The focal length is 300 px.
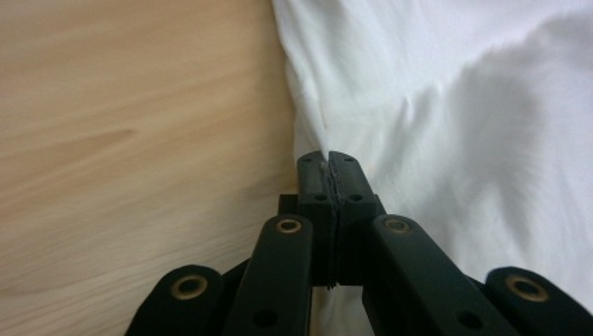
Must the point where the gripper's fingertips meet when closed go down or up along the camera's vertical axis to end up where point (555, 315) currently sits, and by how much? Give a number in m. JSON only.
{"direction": "down", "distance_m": 0.018}

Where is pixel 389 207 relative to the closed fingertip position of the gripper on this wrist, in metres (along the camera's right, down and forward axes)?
(0.027, 0.008, 0.006)

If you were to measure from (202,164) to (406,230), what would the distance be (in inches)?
3.80

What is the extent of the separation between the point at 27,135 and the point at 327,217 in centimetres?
14.6

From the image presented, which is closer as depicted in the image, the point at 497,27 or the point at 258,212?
the point at 258,212

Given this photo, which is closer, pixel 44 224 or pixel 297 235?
pixel 297 235

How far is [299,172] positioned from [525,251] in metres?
0.091

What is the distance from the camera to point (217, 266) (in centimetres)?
11.7

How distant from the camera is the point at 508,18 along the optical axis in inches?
7.93

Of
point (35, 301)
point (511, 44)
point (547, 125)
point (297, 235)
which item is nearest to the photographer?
point (297, 235)

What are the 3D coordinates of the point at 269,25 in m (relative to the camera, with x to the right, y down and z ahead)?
(-0.017, -0.090, 0.191)

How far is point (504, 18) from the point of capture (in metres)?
0.201

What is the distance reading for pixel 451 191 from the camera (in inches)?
5.09

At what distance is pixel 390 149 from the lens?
14.2 cm

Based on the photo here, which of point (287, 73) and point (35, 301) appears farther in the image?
point (287, 73)

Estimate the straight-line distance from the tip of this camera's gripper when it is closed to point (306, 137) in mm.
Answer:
31

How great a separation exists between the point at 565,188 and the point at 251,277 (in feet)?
0.499

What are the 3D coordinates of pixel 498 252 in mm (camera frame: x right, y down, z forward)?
(74, 31, 111)

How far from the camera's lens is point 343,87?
0.163m

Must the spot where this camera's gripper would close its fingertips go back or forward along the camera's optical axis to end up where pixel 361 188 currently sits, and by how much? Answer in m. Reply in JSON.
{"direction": "back", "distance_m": 0.026}

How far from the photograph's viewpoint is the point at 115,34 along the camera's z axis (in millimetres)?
175

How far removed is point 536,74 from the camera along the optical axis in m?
0.180

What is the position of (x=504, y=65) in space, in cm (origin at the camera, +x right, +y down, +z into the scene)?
(12.6, -6.3, 18.3)

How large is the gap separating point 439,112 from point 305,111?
0.247ft

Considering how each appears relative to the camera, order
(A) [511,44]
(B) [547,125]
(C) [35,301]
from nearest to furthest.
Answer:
(C) [35,301], (B) [547,125], (A) [511,44]

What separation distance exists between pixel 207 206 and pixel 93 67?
10.5cm

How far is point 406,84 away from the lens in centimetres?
16.8
